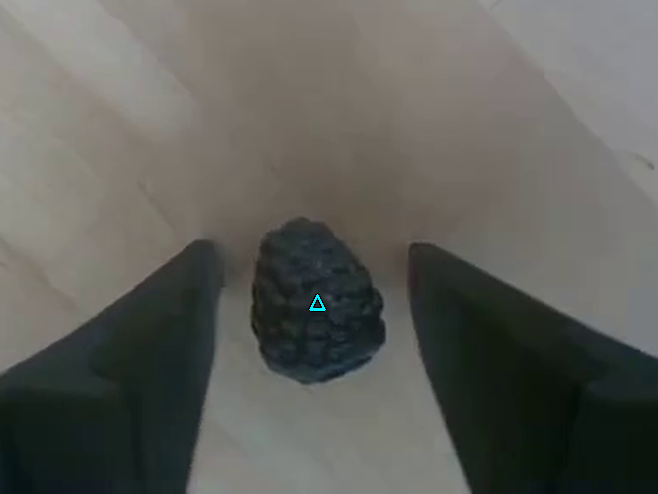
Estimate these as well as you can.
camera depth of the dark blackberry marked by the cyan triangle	8 centimeters
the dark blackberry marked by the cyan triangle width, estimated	2 centimeters
